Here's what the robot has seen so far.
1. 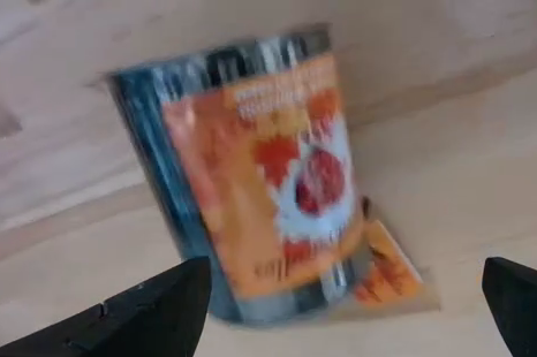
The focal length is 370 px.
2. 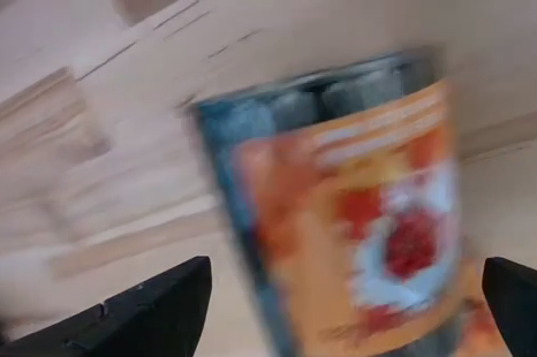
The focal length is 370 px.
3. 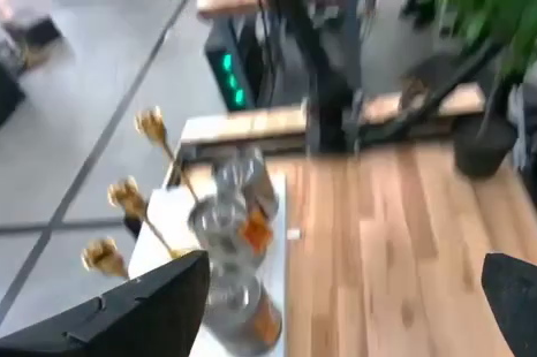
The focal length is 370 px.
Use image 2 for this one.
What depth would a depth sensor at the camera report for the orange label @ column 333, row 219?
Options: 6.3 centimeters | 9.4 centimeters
9.4 centimeters
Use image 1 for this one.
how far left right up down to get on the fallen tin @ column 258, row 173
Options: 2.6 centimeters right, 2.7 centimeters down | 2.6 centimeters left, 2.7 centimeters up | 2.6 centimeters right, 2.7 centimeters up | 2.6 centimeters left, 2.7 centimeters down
2.6 centimeters left, 2.7 centimeters up
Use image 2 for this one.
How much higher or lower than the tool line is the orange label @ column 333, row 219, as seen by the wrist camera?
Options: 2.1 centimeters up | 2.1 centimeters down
2.1 centimeters up
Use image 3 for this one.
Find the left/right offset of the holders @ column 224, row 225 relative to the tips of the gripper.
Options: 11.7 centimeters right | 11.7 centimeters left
11.7 centimeters left
